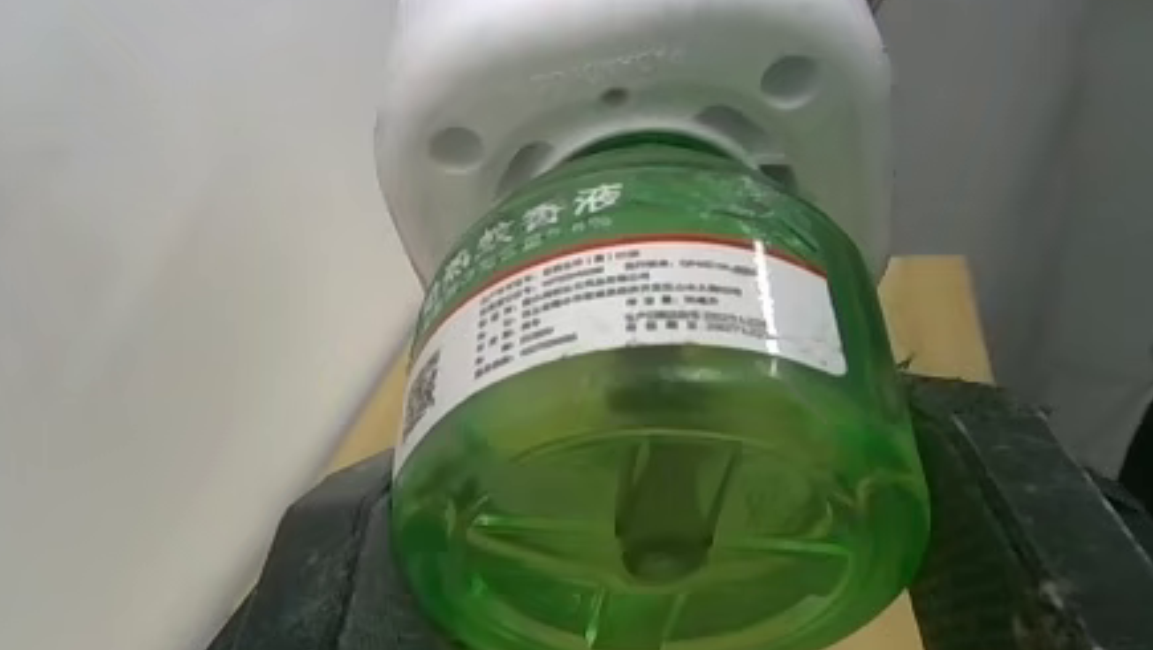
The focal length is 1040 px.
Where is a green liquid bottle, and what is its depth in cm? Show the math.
Position in the image: (674, 317)
Endpoints: (397, 475), (889, 358)
Size in the image = sqrt((889 - 397)^2 + (475 - 358)^2) = 506 px
Actual size ≈ 3.9 cm
Distance from the camera = focal length * actual size / size in the image = 1040 * 3.9 / 506 = 8.0 cm
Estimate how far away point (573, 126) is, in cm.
10.0
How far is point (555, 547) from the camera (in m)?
0.08
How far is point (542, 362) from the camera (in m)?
0.07
